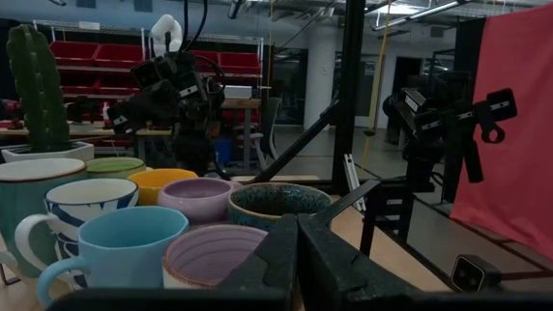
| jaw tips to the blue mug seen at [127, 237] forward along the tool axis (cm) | 16.3 |
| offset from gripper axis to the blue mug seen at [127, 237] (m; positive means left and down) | 0.149, 0.100 |
